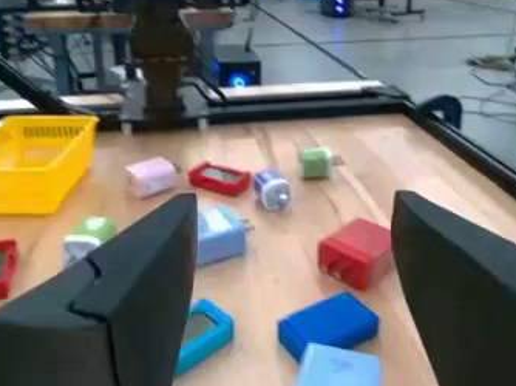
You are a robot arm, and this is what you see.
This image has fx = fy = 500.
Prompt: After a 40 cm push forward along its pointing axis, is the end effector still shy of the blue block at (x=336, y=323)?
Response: no

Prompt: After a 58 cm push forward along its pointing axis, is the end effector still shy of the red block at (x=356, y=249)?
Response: no

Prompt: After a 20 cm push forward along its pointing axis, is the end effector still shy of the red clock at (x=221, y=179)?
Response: yes

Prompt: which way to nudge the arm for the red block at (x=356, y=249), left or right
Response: right

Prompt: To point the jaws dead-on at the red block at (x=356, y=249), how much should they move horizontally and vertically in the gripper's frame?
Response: right: 7.1 cm; down: 17.1 cm

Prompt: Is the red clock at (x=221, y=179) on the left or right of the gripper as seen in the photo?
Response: left

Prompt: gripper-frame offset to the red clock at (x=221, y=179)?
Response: left: 4.5 cm; down: 18.9 cm; forward: 40.0 cm

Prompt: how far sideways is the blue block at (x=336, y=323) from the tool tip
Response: right: 4.5 cm

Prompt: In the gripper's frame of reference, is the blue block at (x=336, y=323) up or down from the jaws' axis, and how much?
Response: down: 18.3 cm

